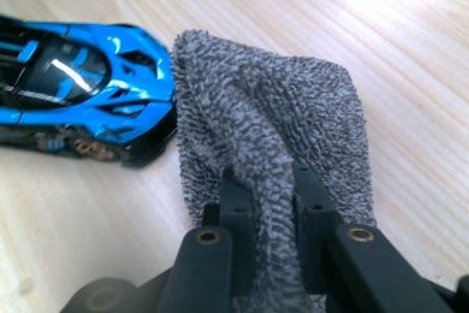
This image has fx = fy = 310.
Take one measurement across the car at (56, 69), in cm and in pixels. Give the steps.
Actual size: about 6.2 cm
Edge pixels: (48, 151), (61, 23)
Size in pixels = sqrt((61 - 48)^2 + (151 - 23)^2) = 129 px
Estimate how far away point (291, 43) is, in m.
0.180
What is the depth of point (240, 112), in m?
0.094
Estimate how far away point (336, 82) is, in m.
0.116
